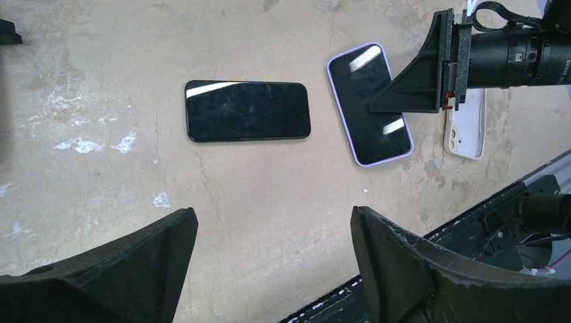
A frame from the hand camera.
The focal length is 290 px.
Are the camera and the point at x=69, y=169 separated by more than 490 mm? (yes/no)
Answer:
no
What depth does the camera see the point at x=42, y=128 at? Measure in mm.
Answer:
274 mm
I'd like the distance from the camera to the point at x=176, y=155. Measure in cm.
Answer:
31.4 cm
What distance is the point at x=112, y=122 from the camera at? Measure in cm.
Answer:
29.5 cm
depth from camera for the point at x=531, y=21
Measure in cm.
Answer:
27.4 cm
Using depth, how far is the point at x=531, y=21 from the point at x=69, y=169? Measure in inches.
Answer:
18.4 in
